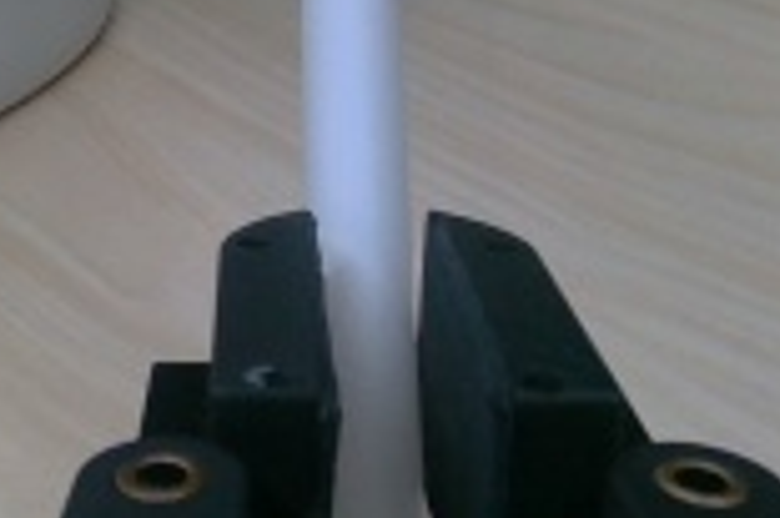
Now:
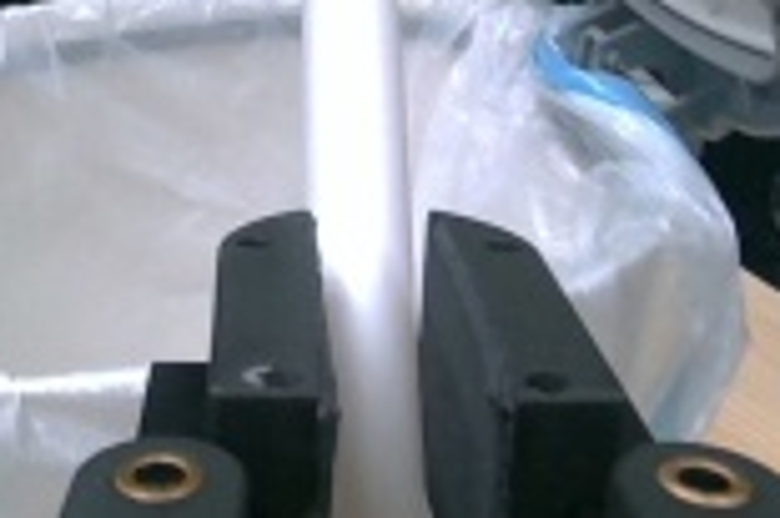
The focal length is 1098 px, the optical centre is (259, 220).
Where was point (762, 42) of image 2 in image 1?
out of view
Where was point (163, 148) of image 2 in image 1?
out of view
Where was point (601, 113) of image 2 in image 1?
out of view
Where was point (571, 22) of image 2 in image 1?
out of view
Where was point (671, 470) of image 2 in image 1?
on the gripper
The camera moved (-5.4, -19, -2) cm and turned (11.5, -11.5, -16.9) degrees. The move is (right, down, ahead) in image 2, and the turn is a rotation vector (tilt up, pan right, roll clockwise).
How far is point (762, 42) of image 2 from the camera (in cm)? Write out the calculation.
In image 1: out of view, so can't triangulate
Estimated depth ~ 20.7 cm
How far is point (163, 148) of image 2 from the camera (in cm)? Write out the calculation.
In image 1: out of view, so can't triangulate
Estimated depth ~ 35.3 cm
